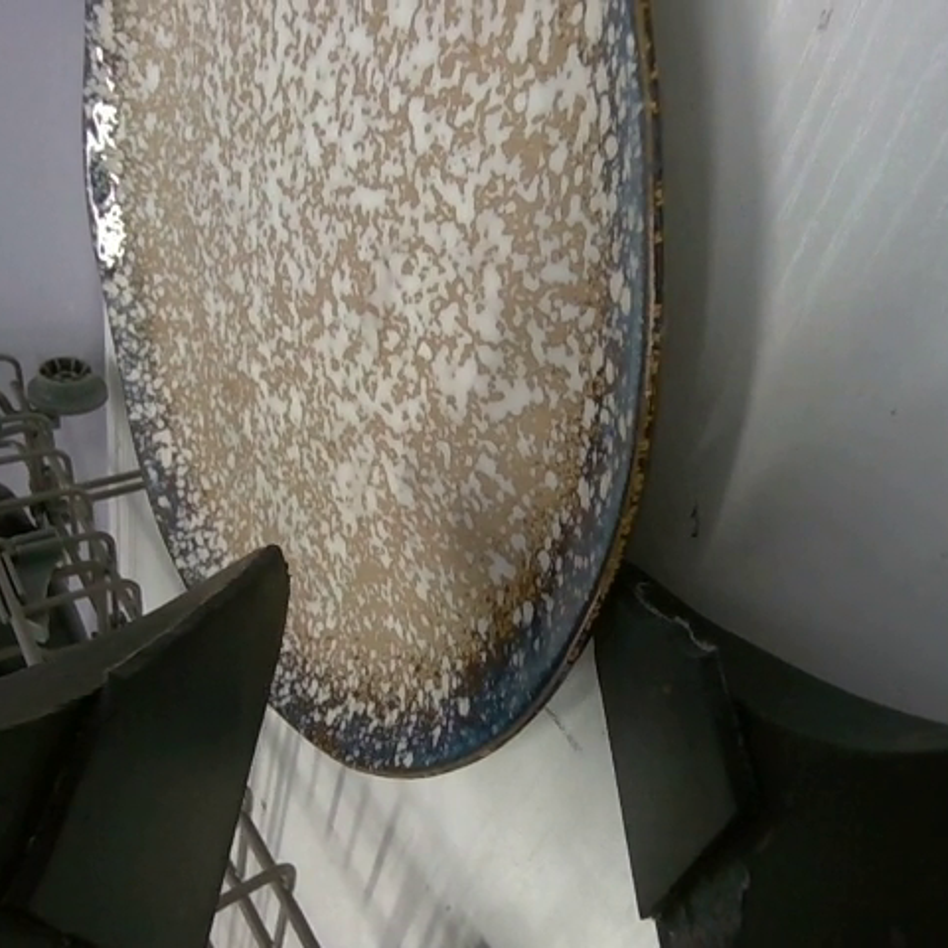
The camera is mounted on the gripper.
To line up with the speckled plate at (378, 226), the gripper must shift left.
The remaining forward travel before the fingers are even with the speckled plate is 7.6 cm.
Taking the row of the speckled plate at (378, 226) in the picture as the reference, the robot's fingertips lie below it.
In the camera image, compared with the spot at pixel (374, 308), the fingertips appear lower.
